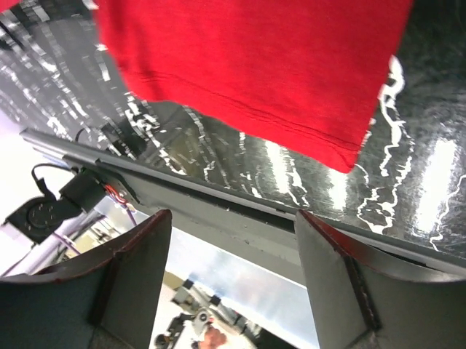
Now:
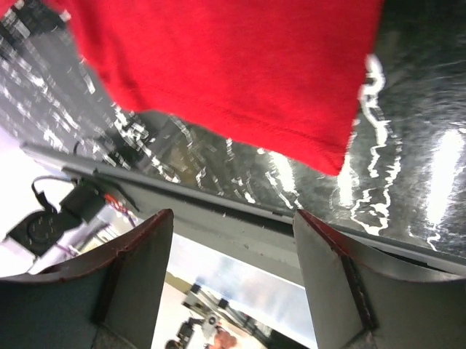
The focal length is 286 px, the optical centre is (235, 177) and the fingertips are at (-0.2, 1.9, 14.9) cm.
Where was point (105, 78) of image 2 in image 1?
[124, 67]
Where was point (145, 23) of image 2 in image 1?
[172, 15]
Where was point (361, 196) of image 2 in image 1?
[369, 194]
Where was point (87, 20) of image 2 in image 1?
[113, 8]
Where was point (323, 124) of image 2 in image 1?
[340, 122]
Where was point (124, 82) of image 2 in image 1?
[143, 71]
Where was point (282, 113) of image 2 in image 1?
[300, 109]
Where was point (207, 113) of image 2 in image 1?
[224, 106]
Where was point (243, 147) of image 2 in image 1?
[256, 142]
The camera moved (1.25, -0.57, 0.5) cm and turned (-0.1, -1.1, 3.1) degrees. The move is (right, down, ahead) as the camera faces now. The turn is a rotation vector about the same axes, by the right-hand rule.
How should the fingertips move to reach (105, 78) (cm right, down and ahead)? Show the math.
Same point in image 1: (124, 67)
Lens distortion: small
With the camera's turn undone = (124, 67) rotated by (0.1, 1.1, -3.1) degrees = (124, 73)
Parallax in x = 124 − 105 = 19 px
Pixels from centre = 124 − 235 = -111 px
Depth = (focal length × move right − pixels from centre × move ahead) ÷ parallax = (286 × 1.25 − (-111) × 0.5) ÷ 19 = (357.5 − (-55.5)) ÷ 19 = 413 ÷ 19 = 21.7 cm
Right of the camera = (x − centre x) × depth ÷ focal length = (105 − 235) × 21.7 ÷ 286 = -9.9 cm
Down from the camera = (y − centre y) × depth ÷ focal length = (78 − 177) × 21.7 ÷ 286 = -7.5 cm
Offset = (right, down, depth) − fingertips = (-9.9, -7.5, 21.7) − (-0.2, 1.9, 14.9) = (-9.7, -9.4, 6.8) cm
Is that point where the fingertips would close? no
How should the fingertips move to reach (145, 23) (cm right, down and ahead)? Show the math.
Same point in image 1: (172, 15)
Lens distortion: small
With the camera's turn undone = (172, 15) rotated by (0.1, 1.1, -3.1) degrees = (169, 19)
Parallax in x = 169 − 145 = 24 px
Pixels from centre = 169 − 235 = -66 px
Depth = (focal length × move right − pixels from centre × move ahead) ÷ parallax = (286 × 1.25 − (-66) × 0.5) ÷ 24 = (357.5 − (-33)) ÷ 24 = 390.5 ÷ 24 = 16.3 cm
Right of the camera = (x − centre x) × depth ÷ focal length = (145 − 235) × 16.3 ÷ 286 = -5.1 cm
Down from the camera = (y − centre y) × depth ÷ focal length = (23 − 177) × 16.3 ÷ 286 = -8.8 cm
Offset = (right, down, depth) − fingertips = (-5.1, -8.8, 16.3) − (-0.2, 1.9, 14.9) = (-4.9, -10.7, 1.4) cm
Is that point where the fingertips would close? no
